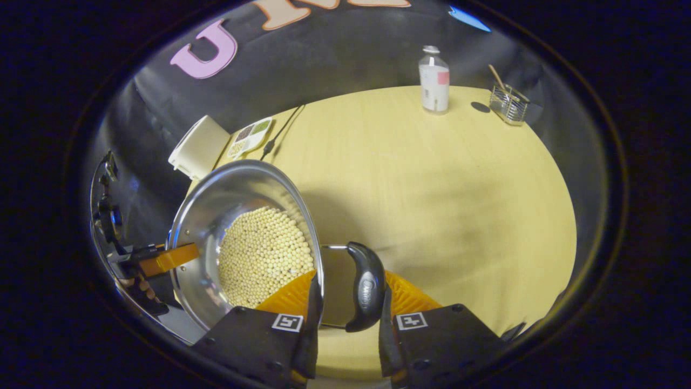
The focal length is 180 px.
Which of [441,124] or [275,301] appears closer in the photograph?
[275,301]

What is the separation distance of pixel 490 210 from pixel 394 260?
15.8 cm

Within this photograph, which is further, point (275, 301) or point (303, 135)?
point (303, 135)

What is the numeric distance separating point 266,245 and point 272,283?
6.1 cm

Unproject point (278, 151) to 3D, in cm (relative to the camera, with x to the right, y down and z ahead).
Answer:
(-15.2, -12.1, 35.1)

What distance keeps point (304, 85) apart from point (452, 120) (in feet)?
1.322

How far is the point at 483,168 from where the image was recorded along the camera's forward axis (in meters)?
0.209

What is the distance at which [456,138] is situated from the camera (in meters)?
0.246

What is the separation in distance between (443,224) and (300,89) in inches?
20.34

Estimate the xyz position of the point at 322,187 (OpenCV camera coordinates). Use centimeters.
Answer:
(-3.9, -2.1, 27.2)

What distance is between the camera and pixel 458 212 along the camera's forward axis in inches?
7.71

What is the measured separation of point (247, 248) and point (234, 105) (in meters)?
0.536

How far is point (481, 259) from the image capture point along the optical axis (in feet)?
0.518

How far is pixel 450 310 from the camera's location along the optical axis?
0.059 metres

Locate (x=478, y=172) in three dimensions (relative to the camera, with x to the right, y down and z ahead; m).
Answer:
(0.205, -0.046, 0.209)

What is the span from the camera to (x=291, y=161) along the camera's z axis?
1.054ft

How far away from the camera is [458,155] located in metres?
0.232

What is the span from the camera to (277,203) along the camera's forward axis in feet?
0.713

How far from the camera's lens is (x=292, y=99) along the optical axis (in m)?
0.432

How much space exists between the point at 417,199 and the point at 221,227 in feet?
1.026

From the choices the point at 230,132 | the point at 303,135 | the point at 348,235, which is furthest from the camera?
the point at 230,132

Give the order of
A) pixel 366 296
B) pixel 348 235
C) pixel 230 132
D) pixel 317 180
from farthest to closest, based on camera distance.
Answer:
pixel 230 132
pixel 317 180
pixel 348 235
pixel 366 296

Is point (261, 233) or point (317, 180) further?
point (317, 180)
